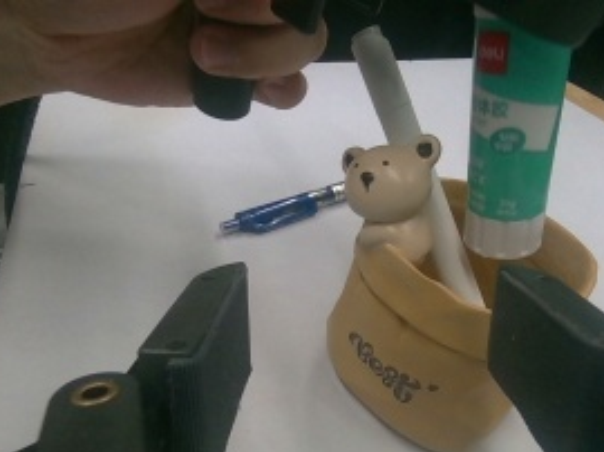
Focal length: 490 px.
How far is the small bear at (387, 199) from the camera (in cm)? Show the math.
Physical size: about 2.5 cm
Edges: (347, 199), (428, 199)
Apparent size = 428 - 347 = 81 px
Distance = focal length * physical size / apparent size = 490 * 2.5 / 81 = 15.1 cm
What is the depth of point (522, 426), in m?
0.198
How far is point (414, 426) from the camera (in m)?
0.175
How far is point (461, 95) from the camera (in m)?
0.488
